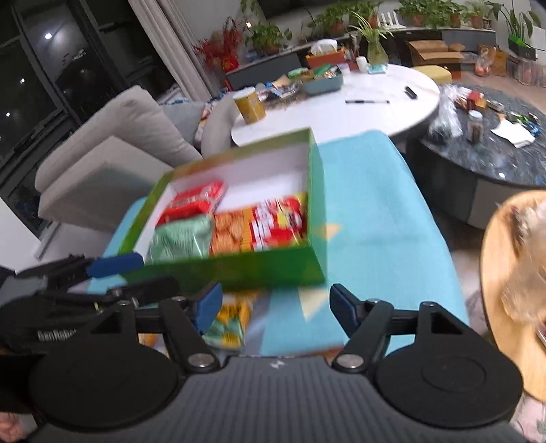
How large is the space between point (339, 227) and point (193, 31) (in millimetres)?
2504

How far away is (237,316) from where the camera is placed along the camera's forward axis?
0.774ft

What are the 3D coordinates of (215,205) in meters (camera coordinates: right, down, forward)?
(-0.091, -0.032, 0.379)

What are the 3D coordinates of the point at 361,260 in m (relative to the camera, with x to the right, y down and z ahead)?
(0.088, 0.034, 0.247)

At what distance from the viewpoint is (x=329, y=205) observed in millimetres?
313

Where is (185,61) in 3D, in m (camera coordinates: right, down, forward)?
(-0.798, -1.468, 1.799)

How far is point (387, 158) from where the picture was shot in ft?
1.089

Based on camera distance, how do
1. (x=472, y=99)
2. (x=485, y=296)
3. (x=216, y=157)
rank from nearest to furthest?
(x=485, y=296) → (x=216, y=157) → (x=472, y=99)

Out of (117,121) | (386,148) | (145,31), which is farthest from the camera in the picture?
(145,31)

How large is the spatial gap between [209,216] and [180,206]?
7.4cm

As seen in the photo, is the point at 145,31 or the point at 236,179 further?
the point at 145,31

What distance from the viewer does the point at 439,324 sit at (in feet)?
0.234

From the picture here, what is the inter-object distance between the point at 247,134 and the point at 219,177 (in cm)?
44.4

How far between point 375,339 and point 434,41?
2.462 m

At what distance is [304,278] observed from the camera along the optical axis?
239mm

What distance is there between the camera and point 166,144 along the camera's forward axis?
23.16 inches

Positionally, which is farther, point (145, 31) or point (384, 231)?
point (145, 31)

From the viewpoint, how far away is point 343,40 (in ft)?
5.352

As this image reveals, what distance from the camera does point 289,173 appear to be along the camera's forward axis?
39.0 centimetres

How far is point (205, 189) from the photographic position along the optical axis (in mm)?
389

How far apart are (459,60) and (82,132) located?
2333mm

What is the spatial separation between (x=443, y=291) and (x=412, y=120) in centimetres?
51.4

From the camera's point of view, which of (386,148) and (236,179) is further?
(236,179)
